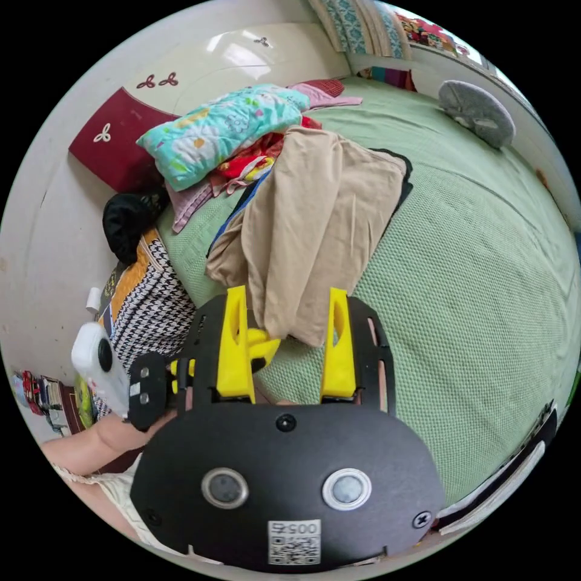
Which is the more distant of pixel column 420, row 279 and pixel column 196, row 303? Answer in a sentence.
Comparing pixel column 196, row 303 and pixel column 420, row 279, the more distant object is pixel column 196, row 303.
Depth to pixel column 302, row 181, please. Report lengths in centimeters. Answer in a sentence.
The estimated depth of pixel column 302, row 181 from the camera is 19.3 centimeters.
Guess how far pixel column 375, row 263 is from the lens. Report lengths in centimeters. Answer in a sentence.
From the viewpoint of this photo, pixel column 375, row 263 is 25.1 centimeters away.
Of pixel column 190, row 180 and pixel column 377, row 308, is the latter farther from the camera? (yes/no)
no
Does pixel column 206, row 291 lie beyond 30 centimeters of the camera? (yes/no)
yes
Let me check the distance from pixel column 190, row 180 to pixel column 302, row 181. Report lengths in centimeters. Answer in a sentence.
Measured point to point, pixel column 190, row 180 and pixel column 302, row 181 are 35.7 centimeters apart.
